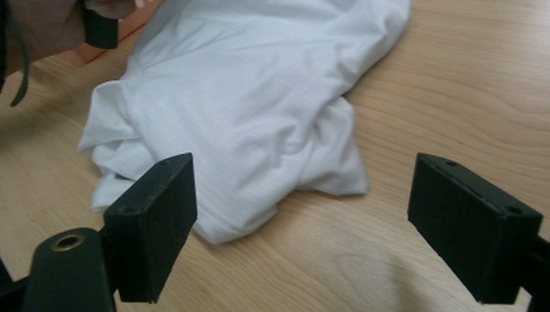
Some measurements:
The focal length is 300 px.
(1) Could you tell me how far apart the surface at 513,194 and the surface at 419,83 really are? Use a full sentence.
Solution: The distance of the surface at 513,194 from the surface at 419,83 is about 0.08 meters.
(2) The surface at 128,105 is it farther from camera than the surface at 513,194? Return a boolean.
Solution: True
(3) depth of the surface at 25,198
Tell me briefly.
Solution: The camera depth at the surface at 25,198 is 0.20 meters.
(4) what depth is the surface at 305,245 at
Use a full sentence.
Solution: Relative to the camera, the surface at 305,245 sits at a depth of 0.14 meters.
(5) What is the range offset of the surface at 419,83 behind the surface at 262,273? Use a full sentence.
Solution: The front-to-back separation from the surface at 262,273 back to the surface at 419,83 is 0.05 meters.
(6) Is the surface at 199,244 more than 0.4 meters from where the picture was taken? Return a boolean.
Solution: False
